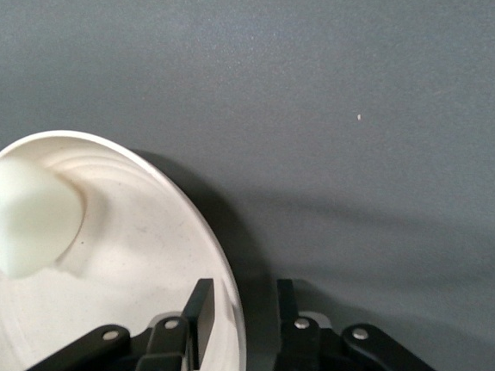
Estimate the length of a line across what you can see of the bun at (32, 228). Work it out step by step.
Actual size ≈ 5.5 cm
Opposite edges: (32, 163), (32, 274)
Apparent size = 274 − 163 = 111 px
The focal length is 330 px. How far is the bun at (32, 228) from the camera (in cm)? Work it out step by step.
Depth = focal length × actual size / apparent size = 330 × 5.5 / 111 = 16.4 cm
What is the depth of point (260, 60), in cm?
15.5
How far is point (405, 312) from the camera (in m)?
0.15
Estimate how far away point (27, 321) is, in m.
0.21
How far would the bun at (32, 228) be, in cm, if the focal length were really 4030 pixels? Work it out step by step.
Depth = focal length × actual size / apparent size = 4030 × 5.5 / 111 = 199.7 cm
